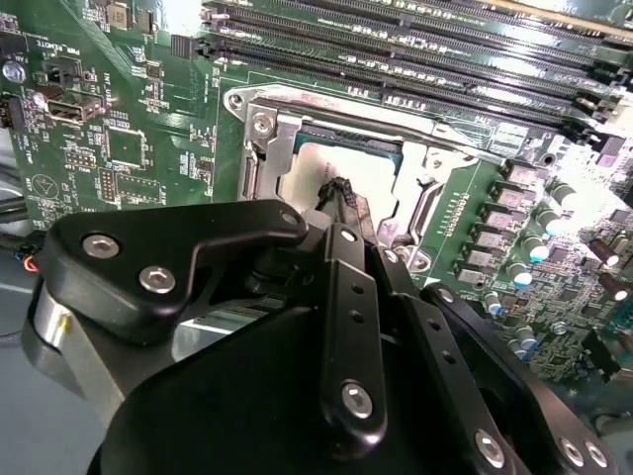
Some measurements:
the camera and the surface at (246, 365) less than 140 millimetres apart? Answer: Yes
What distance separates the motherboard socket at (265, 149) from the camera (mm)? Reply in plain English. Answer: Roughly 161 millimetres.
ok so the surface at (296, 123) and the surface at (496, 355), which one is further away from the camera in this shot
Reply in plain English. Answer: The surface at (296, 123) is deeper.
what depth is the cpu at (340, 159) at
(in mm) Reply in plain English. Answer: Depth: 155 millimetres.
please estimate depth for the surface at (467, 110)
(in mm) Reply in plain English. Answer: Around 147 millimetres.
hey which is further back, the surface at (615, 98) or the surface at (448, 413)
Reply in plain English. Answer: The surface at (615, 98) is the more distant one.
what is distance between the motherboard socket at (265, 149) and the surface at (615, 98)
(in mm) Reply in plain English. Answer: Approximately 126 millimetres.
